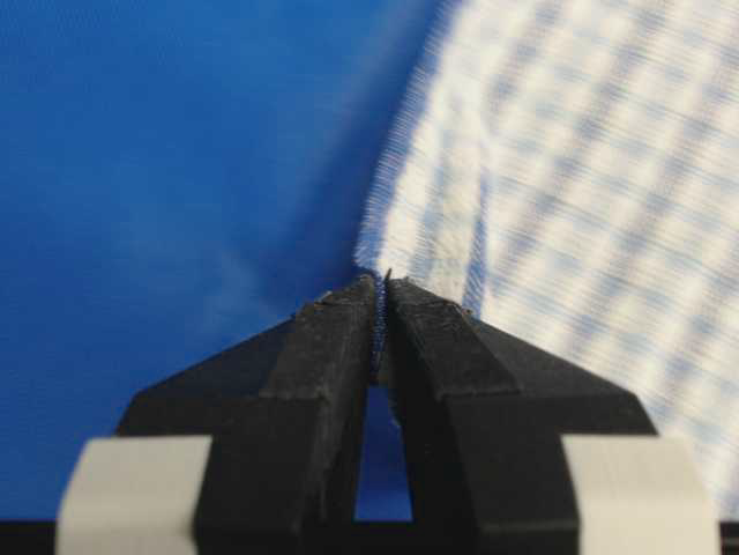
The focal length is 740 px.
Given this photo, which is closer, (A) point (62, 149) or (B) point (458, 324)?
(B) point (458, 324)

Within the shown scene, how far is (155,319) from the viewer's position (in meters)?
0.181

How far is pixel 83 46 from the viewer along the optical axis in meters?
0.195

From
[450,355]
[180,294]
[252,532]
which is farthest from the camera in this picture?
[180,294]

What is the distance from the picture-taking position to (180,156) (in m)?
0.189

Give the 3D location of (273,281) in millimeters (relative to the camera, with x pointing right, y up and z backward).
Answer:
(-21, 1, -183)

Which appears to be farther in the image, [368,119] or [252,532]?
[368,119]

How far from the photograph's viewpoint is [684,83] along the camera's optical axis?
0.616 feet

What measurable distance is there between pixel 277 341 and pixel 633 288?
0.113m

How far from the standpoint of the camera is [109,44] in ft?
0.642

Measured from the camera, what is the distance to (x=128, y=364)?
179 millimetres

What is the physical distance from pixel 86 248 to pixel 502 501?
0.486ft

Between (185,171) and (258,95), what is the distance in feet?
0.092

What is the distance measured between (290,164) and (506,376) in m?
0.116

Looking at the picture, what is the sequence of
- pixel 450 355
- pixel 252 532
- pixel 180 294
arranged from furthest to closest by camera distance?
pixel 180 294
pixel 450 355
pixel 252 532

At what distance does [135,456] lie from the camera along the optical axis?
0.229 ft

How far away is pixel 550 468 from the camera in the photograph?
67 millimetres

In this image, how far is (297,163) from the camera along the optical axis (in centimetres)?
18.9

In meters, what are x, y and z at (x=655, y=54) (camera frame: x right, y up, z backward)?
(0.078, 0.060, -0.190)

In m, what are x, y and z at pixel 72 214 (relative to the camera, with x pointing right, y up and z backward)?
(-0.073, 0.018, -0.186)

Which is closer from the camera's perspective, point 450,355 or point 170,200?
point 450,355

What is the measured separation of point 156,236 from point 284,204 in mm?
34
